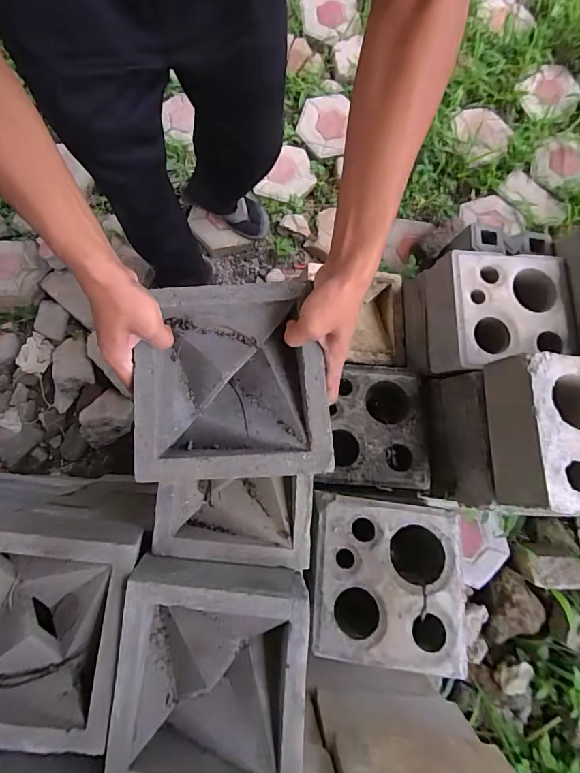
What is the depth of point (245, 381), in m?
0.421
